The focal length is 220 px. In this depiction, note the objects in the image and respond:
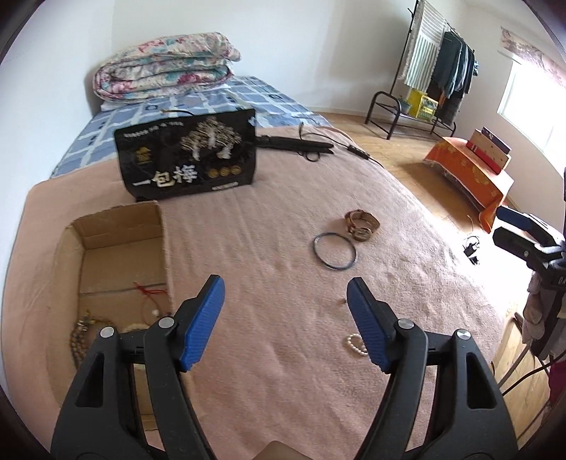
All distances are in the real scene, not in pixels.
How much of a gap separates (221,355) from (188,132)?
30.8cm

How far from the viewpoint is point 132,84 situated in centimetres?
67.0

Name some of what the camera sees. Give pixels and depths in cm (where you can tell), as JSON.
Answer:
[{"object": "brown bead string", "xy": [79, 336]}, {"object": "red cord", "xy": [148, 292]}, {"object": "cardboard box", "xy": [116, 226], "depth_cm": 24.4}]

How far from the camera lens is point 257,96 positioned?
91.0 centimetres

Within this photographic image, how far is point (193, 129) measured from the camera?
0.29 m

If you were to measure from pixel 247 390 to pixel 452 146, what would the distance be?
5.898ft

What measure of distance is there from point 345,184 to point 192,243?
329 mm

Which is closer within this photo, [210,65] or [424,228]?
[424,228]

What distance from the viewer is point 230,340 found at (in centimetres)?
21.3

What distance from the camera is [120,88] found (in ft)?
2.10

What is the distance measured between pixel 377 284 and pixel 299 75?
1.77 meters

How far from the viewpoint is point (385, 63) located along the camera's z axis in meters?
1.59

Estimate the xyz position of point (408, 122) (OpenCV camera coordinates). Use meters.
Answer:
(1.514, -1.221, 2.140)

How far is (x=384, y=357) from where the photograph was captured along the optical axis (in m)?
0.06

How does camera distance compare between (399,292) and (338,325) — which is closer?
(338,325)

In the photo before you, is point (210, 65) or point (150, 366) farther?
point (210, 65)

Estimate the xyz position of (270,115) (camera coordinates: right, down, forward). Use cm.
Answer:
(-4.8, -37.8, 70.3)

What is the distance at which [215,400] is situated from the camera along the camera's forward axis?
162 millimetres
